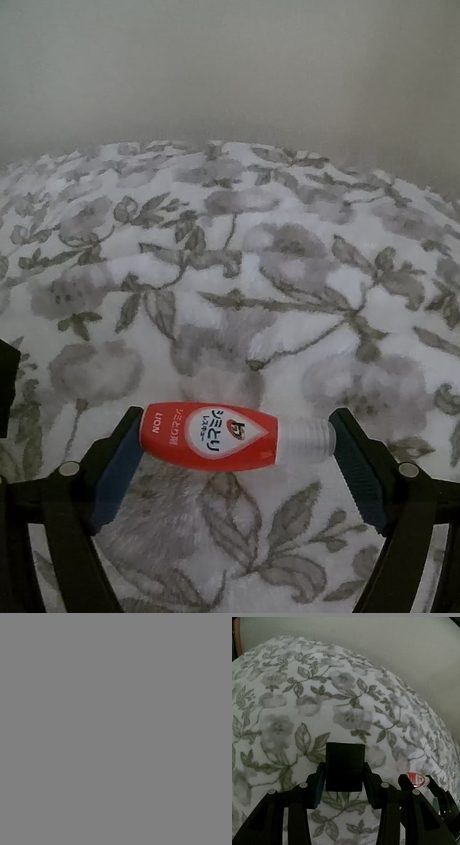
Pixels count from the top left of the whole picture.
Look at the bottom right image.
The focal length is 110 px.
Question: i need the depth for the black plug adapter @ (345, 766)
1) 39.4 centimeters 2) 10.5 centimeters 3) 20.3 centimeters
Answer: 2)

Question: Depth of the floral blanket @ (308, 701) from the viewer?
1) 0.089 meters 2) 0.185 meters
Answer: 2)

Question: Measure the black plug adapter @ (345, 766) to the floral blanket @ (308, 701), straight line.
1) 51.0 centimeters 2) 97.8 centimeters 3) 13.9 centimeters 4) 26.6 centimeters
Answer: 3)

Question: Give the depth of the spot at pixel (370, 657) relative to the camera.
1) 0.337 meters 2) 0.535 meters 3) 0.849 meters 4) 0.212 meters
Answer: 1)

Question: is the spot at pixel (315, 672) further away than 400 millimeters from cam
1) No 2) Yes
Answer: 1)

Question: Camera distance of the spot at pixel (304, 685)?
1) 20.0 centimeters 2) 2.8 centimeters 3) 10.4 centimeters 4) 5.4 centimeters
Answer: 1)

